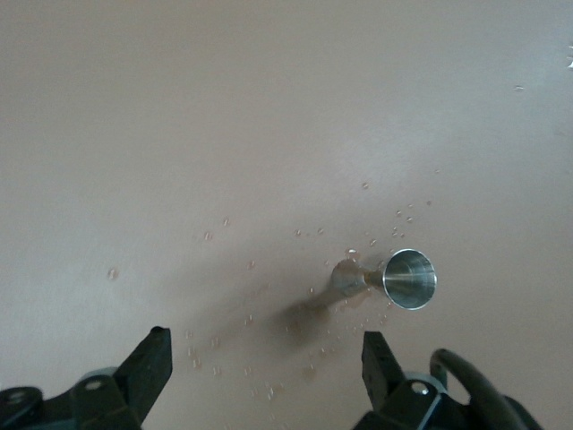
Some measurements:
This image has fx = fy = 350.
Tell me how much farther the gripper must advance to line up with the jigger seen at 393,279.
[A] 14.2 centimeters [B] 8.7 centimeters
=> [A] 14.2 centimeters
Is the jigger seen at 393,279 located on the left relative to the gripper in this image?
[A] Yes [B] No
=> [B] No
